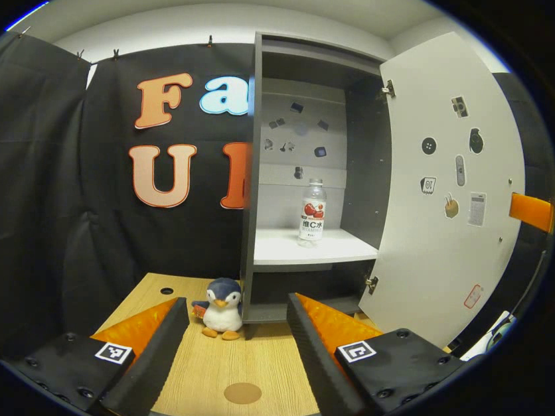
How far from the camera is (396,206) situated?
488 millimetres

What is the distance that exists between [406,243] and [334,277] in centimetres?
36.8

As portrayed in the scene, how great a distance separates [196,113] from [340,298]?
3.301 ft

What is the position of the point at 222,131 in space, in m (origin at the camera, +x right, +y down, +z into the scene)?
(-0.228, -0.383, 0.854)

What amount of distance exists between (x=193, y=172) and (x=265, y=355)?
833 millimetres

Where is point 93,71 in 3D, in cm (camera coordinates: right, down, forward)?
(-98.1, -91.6, 60.7)

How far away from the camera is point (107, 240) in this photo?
787mm

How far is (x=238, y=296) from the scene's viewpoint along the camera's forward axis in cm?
53.5

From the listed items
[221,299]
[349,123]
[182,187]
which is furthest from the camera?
[182,187]

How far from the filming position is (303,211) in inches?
22.74

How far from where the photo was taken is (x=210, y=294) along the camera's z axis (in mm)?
533

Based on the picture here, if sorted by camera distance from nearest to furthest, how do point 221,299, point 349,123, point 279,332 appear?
point 221,299
point 279,332
point 349,123

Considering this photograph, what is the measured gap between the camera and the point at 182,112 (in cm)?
80.6

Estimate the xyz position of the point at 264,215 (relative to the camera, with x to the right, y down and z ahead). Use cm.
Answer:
(-4.4, 3.2, 73.9)

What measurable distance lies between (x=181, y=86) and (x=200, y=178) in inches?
21.40

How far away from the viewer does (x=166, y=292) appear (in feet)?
2.447

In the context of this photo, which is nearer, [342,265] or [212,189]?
[342,265]

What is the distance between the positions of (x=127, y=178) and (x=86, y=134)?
1.240 ft

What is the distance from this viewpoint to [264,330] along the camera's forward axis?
24.01 inches

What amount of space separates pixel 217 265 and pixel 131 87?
3.710ft

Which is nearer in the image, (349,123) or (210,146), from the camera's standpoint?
(349,123)

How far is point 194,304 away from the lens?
563 mm
